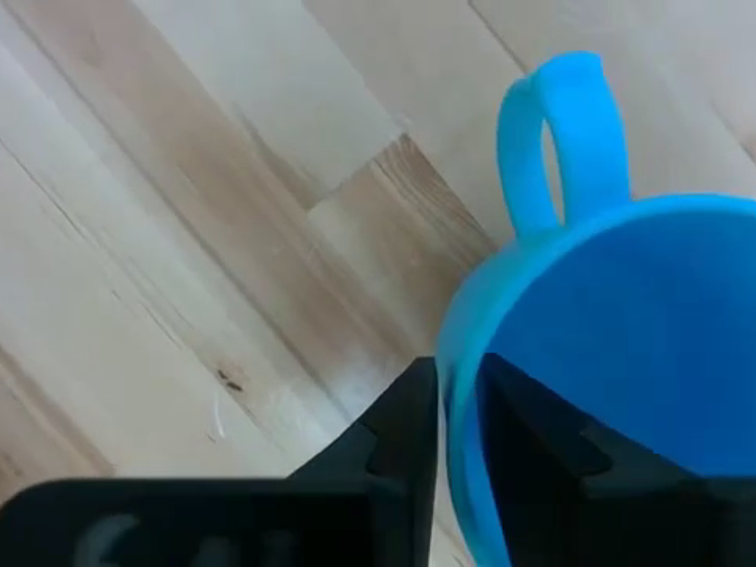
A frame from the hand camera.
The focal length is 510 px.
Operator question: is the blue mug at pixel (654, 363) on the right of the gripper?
Yes.
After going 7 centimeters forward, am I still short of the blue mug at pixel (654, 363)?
No.
